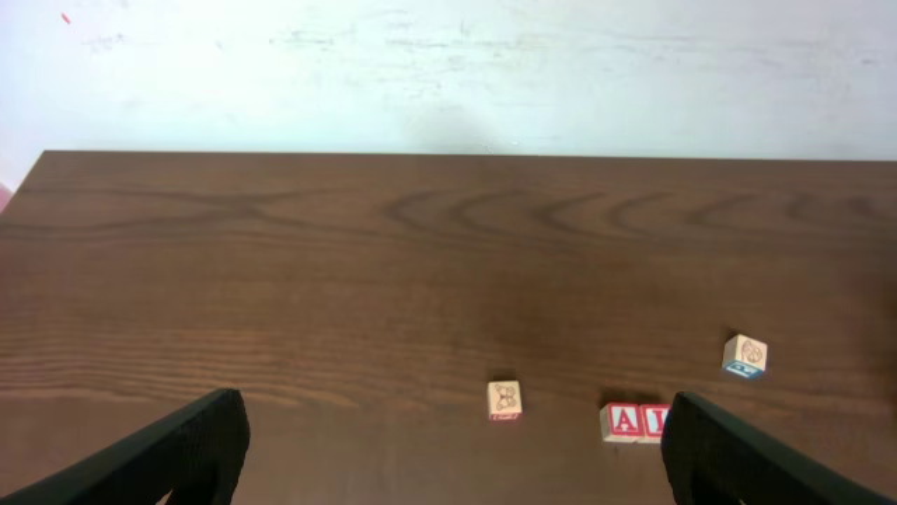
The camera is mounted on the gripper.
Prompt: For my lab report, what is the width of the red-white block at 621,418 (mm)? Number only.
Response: 36

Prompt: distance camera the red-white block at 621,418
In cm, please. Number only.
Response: 43.0

